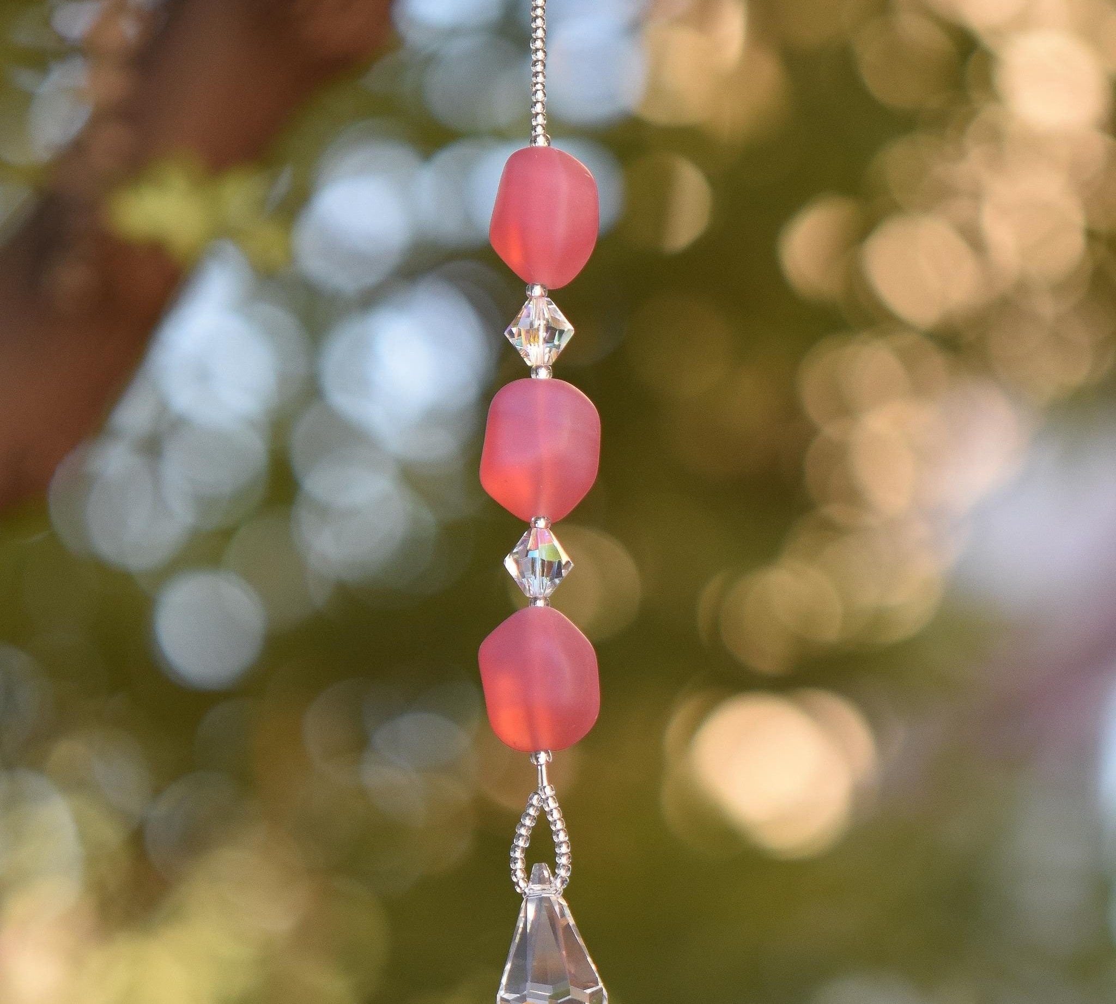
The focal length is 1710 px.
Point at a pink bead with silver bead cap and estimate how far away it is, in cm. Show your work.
Location: (540, 449)
Opposite edges: (529, 521), (548, 379)
Apparent size = sqrt((548 - 529)**2 + (521 - 379)**2) = 143 px
True size ~ 1.7 cm
Depth = focal length * true size / apparent size = 1710 * 1.7 / 143 = 20.3 cm
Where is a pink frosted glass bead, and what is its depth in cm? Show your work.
Location: (539, 681)
Opposite edges: (528, 607), (550, 749)
Apparent size = sqrt((550 - 528)**2 + (749 - 607)**2) = 144 px
True size ~ 1.7 cm
Depth = focal length * true size / apparent size = 1710 * 1.7 / 144 = 20.2 cm
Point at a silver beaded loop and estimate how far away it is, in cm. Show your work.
Location: (528, 825)
Opposite edges: (525, 895), (544, 750)
Apparent size = sqrt((544 - 525)**2 + (895 - 750)**2) = 146 px
True size ~ 1.7 cm
Depth = focal length * true size / apparent size = 1710 * 1.7 / 146 = 19.9 cm
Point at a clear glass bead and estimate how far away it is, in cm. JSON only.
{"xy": [539, 332], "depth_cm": 20.4}
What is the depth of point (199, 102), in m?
0.260
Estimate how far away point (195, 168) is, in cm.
26.9
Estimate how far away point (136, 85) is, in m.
0.265
